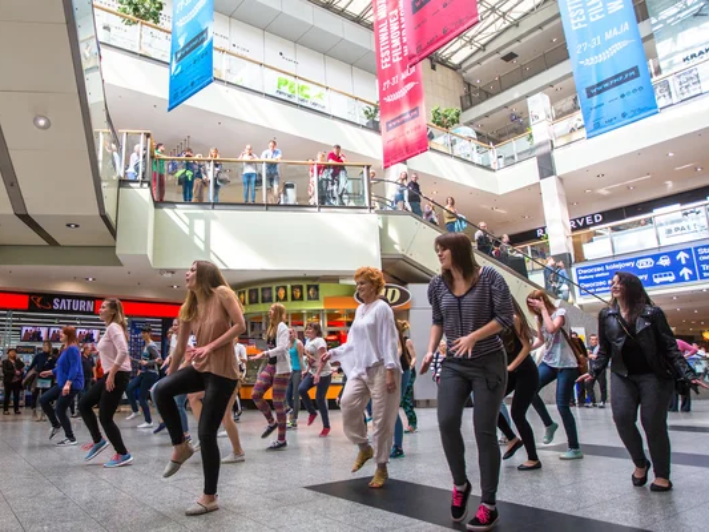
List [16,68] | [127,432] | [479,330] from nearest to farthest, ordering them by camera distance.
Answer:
1. [479,330]
2. [16,68]
3. [127,432]

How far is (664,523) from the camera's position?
2605 millimetres

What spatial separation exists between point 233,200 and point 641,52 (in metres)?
9.41

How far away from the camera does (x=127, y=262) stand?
39.6 ft

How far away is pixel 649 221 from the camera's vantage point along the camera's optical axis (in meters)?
15.6

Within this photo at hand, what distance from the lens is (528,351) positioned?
396 cm

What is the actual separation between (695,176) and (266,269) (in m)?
18.3

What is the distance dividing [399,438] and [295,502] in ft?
6.46

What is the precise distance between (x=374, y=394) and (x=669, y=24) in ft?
62.7

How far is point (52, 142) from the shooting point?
7.87 metres

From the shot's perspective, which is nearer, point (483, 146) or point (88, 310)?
point (88, 310)

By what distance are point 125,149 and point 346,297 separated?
6637mm

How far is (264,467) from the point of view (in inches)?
183

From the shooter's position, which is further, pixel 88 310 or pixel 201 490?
pixel 88 310

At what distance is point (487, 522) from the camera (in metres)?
2.58

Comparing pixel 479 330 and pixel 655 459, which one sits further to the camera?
pixel 655 459

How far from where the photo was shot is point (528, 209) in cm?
2429

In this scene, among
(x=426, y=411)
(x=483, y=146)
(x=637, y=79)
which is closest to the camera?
(x=637, y=79)

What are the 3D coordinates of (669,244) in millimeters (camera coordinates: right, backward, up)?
(9343, -15291, 650)

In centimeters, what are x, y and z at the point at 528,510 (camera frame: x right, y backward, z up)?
(100, -296, -140)

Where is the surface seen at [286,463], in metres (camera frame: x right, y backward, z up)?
(-0.63, -4.84, -1.85)

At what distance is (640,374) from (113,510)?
354 cm

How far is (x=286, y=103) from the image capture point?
17.1m
